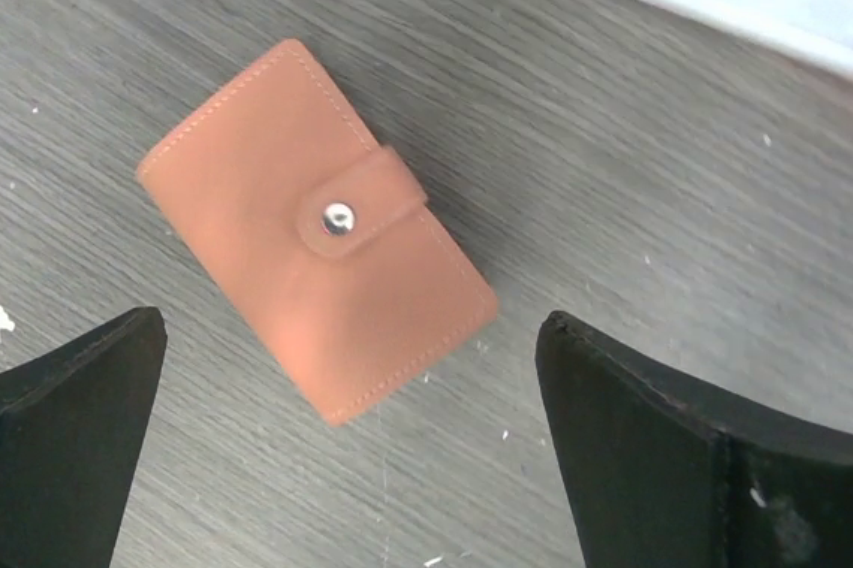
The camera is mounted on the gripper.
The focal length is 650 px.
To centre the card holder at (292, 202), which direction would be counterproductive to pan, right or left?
right
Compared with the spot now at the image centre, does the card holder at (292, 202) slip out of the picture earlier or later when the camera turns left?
later
